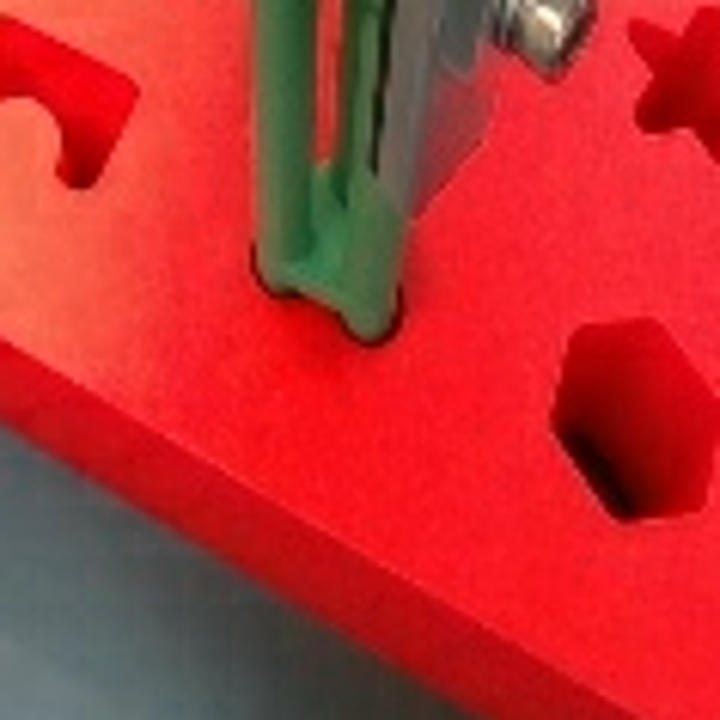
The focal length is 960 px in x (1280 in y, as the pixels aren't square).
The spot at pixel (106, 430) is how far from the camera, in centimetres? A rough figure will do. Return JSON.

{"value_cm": 20}

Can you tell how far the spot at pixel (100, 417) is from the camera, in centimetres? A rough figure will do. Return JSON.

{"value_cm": 20}

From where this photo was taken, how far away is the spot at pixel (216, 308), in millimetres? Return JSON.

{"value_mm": 201}

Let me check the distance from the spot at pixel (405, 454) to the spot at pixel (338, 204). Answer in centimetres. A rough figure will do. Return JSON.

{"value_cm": 4}

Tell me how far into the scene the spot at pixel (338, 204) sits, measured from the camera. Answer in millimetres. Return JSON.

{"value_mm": 196}

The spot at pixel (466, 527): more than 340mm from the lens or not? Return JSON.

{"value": false}

